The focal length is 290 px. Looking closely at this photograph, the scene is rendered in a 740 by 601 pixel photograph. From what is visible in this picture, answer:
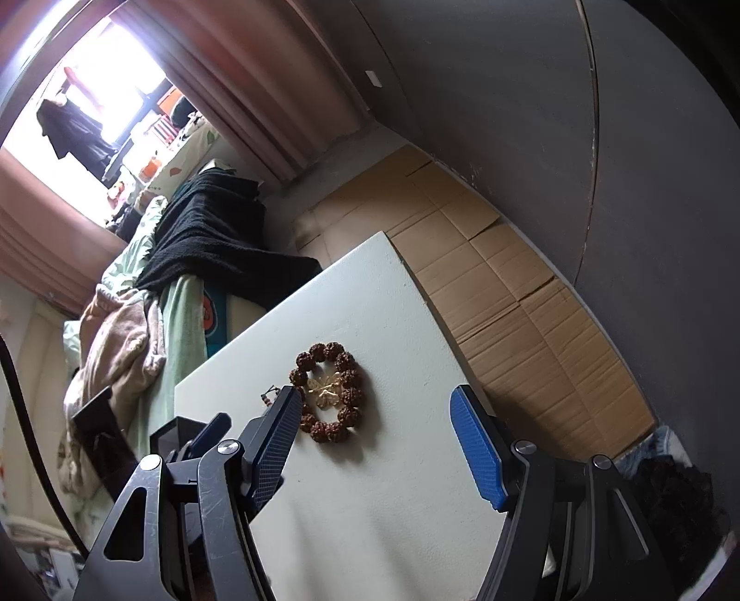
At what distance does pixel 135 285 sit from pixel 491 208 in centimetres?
109.9

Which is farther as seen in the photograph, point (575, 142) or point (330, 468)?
point (575, 142)

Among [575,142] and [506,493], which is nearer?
[506,493]

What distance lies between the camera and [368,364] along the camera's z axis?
252 millimetres

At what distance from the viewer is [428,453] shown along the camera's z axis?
194 millimetres

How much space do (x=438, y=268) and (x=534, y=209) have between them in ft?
1.060

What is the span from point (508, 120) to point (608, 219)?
0.886 ft

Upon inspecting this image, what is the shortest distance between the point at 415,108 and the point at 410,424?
98.5 cm

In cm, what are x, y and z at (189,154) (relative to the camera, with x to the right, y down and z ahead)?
(-102.9, -91.7, 114.7)

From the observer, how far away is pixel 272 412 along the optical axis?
9.6 centimetres

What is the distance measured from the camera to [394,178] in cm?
106.3

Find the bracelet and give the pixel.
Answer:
(345, 361)

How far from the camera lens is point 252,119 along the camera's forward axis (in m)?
1.068

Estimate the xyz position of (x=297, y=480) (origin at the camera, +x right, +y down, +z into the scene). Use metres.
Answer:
(-0.073, 0.155, 0.235)

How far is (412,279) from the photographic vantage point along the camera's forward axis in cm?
26.4

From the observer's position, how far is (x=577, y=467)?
2.54 inches

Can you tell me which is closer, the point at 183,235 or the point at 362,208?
the point at 183,235

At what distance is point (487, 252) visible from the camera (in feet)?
2.417
